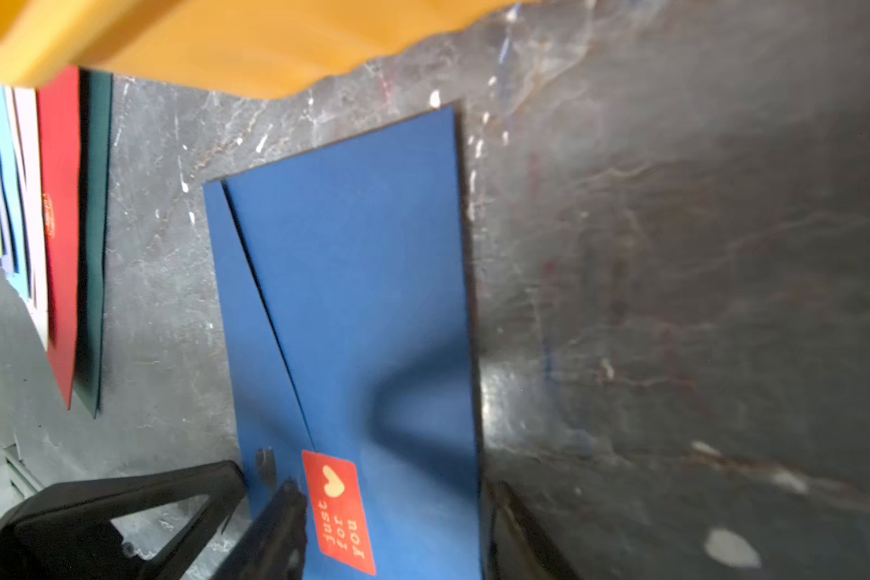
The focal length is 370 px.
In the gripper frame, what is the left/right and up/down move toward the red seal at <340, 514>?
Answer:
Go 2.1 centimetres left and 3.6 centimetres down.
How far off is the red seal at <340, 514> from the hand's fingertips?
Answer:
4.6 centimetres, roughly.
